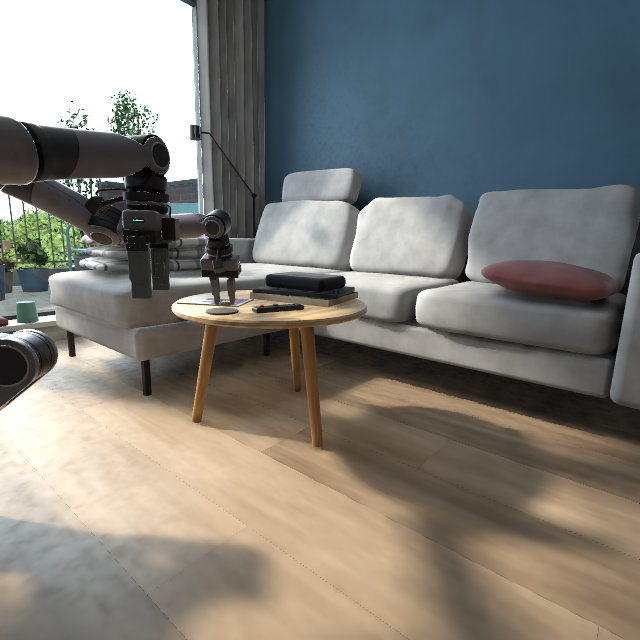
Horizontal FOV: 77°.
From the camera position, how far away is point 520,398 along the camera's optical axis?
164.0cm

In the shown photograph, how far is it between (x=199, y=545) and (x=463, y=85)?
244.3cm

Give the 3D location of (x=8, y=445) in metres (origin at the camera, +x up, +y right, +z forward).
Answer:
(-0.369, -0.916, 1.186)

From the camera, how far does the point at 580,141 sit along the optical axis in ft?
6.25

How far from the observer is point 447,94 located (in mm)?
2258

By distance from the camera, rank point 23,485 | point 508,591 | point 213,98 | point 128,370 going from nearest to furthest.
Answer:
point 508,591 → point 23,485 → point 128,370 → point 213,98

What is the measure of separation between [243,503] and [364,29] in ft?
9.12

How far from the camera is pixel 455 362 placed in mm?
1534

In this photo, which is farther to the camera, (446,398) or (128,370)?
(128,370)

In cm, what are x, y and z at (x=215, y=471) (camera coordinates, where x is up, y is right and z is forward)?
(-40.6, -28.0, 108.2)

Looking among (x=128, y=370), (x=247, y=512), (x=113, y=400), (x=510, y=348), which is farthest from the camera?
(x=128, y=370)

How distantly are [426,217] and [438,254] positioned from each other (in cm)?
21.7

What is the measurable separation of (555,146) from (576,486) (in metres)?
1.65

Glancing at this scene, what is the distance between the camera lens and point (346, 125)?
270.0cm

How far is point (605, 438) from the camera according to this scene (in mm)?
1319

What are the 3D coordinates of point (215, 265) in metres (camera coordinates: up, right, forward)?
(0.130, -0.249, 0.961)

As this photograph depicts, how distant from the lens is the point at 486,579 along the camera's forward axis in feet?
2.48

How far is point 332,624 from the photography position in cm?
66.2

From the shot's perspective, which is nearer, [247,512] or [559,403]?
[247,512]

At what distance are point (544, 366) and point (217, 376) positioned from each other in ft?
4.25

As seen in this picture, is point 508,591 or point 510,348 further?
point 510,348

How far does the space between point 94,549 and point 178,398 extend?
0.77m

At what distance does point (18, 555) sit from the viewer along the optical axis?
2.580ft
